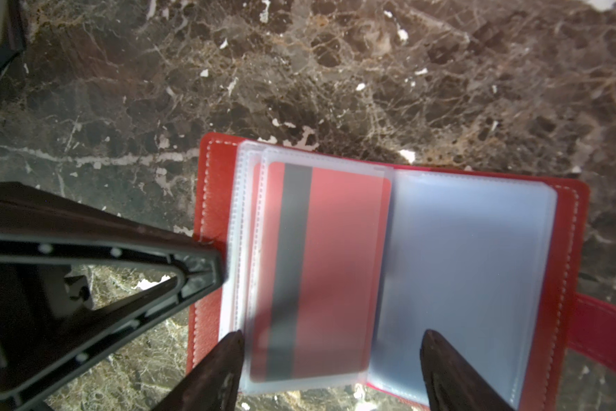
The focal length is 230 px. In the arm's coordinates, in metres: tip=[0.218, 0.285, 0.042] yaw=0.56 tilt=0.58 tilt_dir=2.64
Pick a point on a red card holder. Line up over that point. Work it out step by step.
Red card holder: pixel (563, 311)
Spot straight below the gripper: (331, 339)
Error right in the image ≈ 0.088 m
Error up in the image ≈ 0.014 m
Image right, in the arm's axes = (cos(yaw), sin(yaw)) = (cos(0.56), sin(0.56)) = (0.847, 0.531)
Image up, in the arm's axes = (-sin(yaw), cos(yaw)) = (-0.531, 0.847)
Move = error right * image right + error up * image up = 0.088 * (0.847, 0.531) + 0.014 * (-0.531, 0.847) = (0.067, 0.059) m
New position = tip + move = (0.218, 0.285) + (0.067, 0.059) = (0.285, 0.344) m
Distance to move = sqrt(0.067^2 + 0.059^2) = 0.089 m
Already lined up (within 0.02 m)? 0.089 >= 0.02, so no
